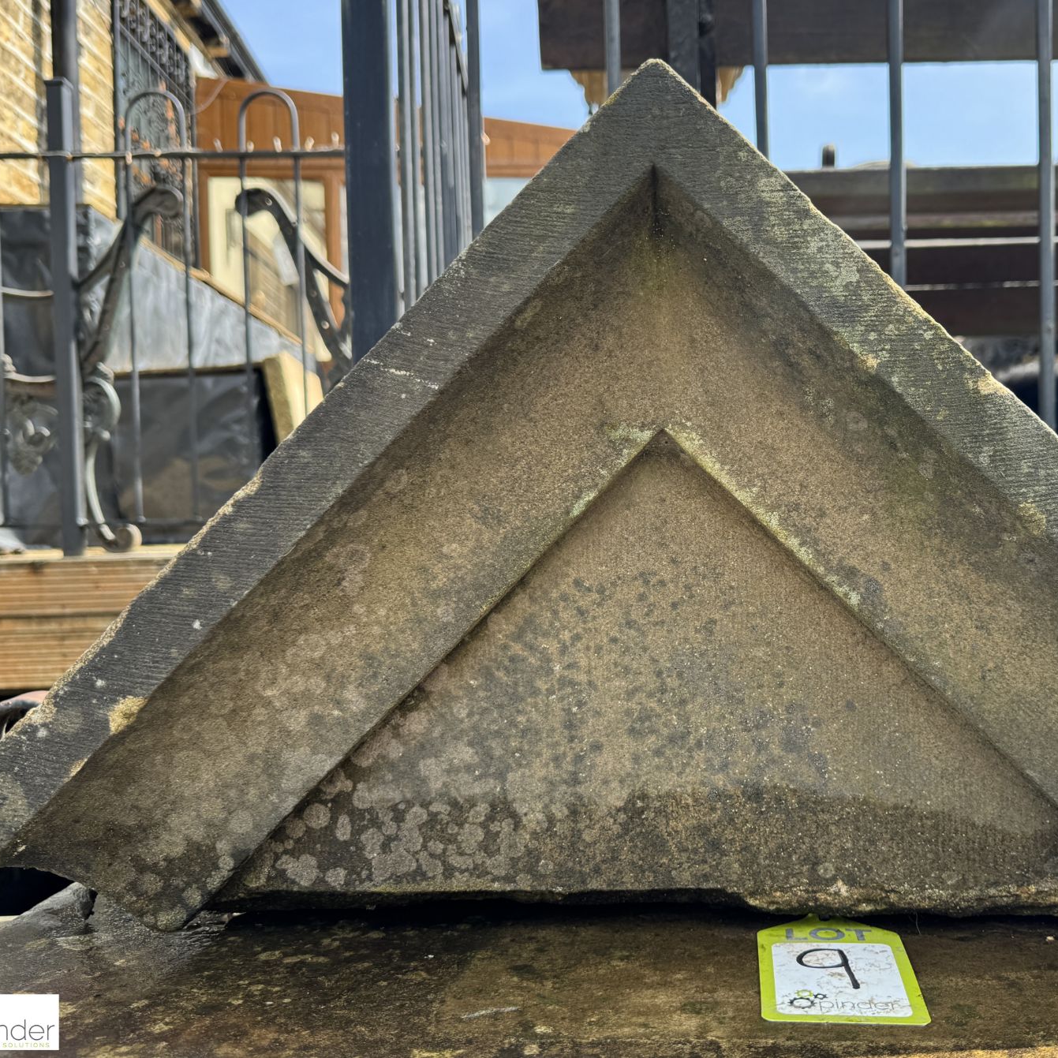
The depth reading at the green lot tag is 733 mm.
